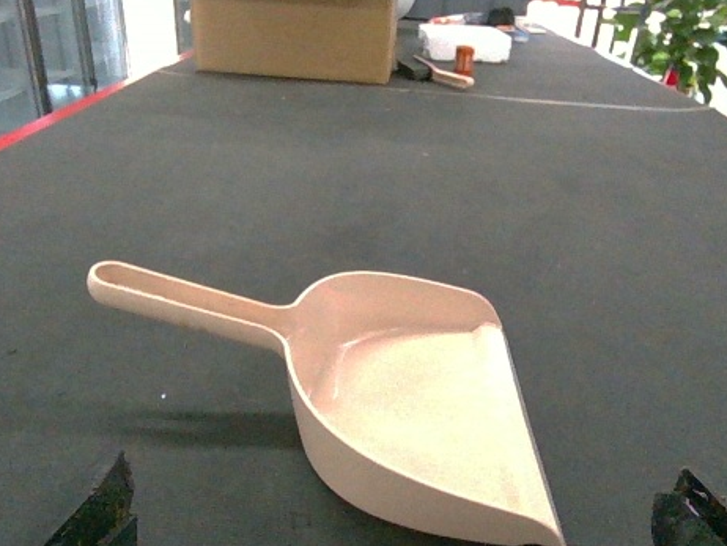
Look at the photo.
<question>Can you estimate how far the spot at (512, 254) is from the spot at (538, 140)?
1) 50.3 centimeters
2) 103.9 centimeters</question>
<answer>1</answer>
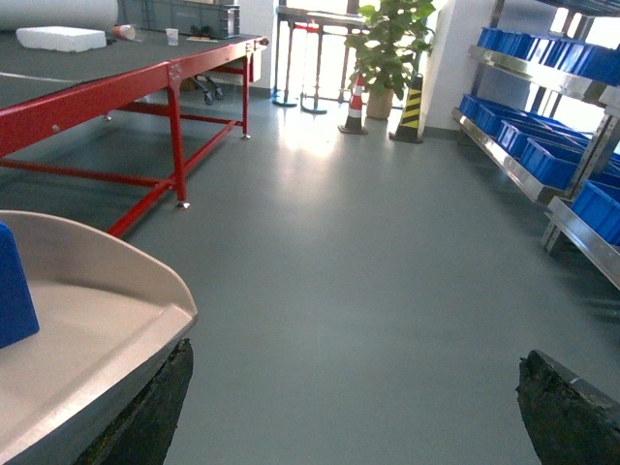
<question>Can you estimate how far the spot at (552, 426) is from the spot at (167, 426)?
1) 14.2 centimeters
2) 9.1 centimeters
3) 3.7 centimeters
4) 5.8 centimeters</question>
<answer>2</answer>
